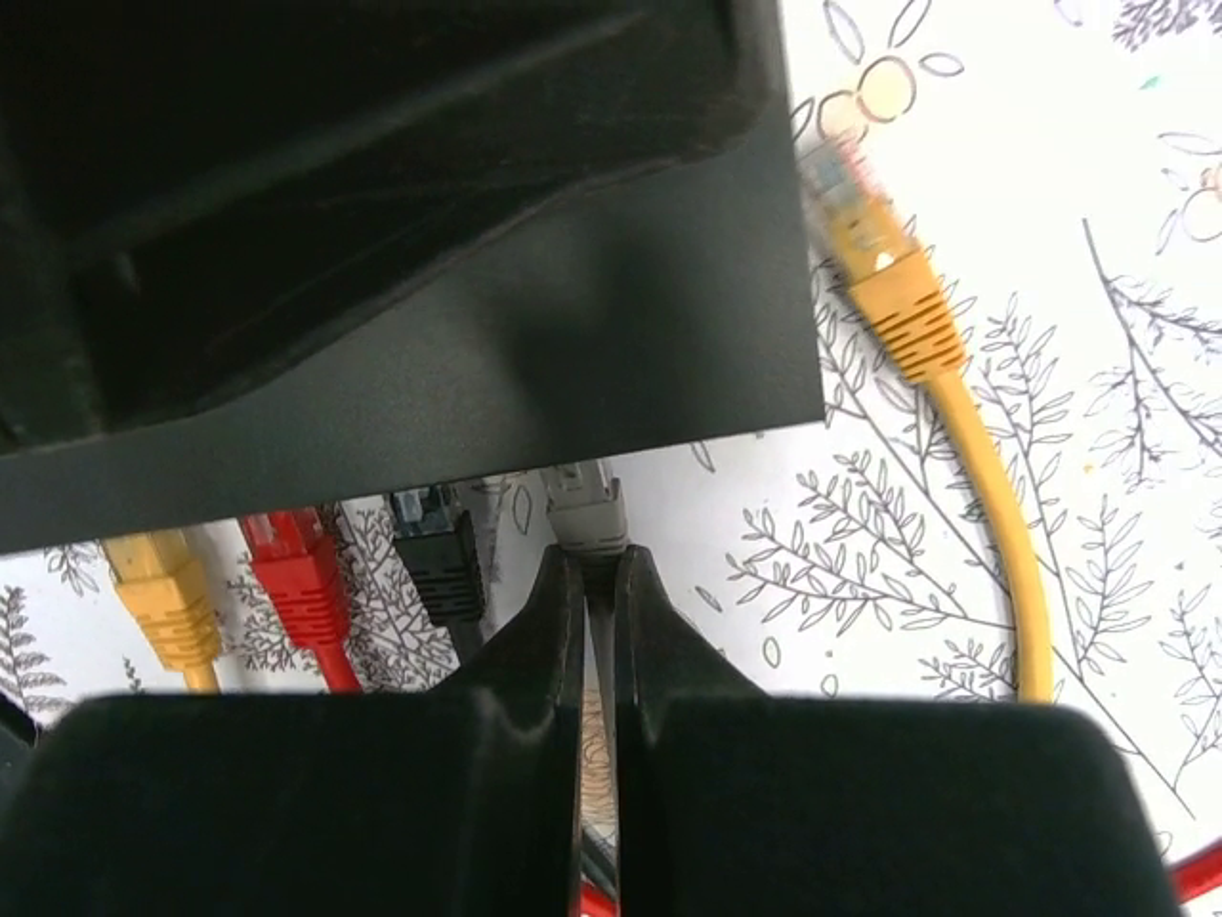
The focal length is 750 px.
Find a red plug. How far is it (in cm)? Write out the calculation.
Location: (294, 562)
Edges: (276, 611), (342, 592)
Size in the image = √((342 - 276)² + (611 - 592)²) = 69 px
Physical size ≈ 1.3 cm
Depth = focal length · physical size / size in the image = 750 · 1.3 / 69 = 14.1 cm
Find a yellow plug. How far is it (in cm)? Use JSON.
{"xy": [159, 574], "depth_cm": 14.4}
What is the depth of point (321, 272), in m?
0.066
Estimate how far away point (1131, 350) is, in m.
0.133
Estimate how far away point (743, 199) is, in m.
0.105
